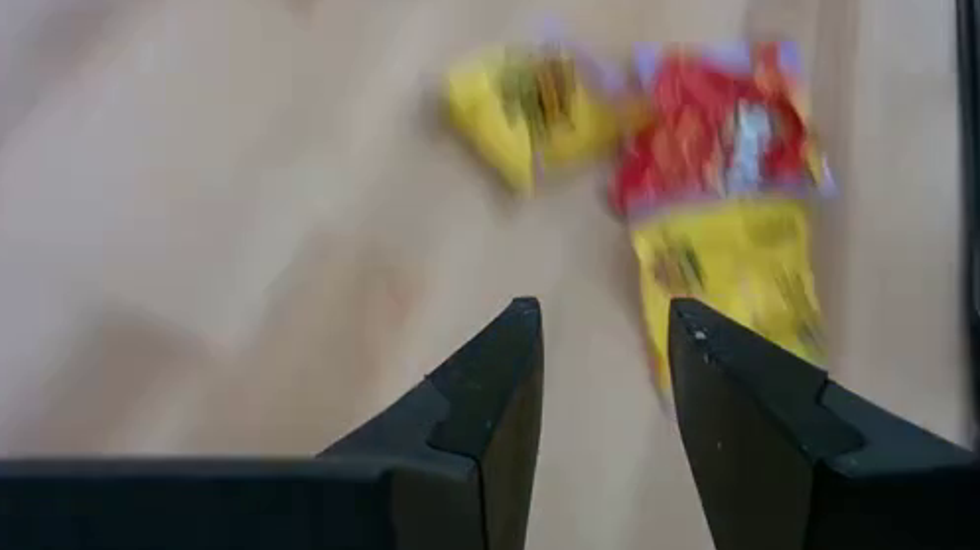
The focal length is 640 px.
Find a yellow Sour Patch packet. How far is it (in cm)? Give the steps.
Location: (537, 111)
Edge pixels: (516, 49), (576, 163)
Apparent span = sqrt((576 - 516)^2 + (163 - 49)^2) = 129 px
Real span: about 4.9 cm
Distance = focal length * real span / apparent span = 640 * 4.9 / 129 = 24.3 cm
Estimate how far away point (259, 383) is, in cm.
19.1
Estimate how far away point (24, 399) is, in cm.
17.2
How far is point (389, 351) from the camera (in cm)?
20.7
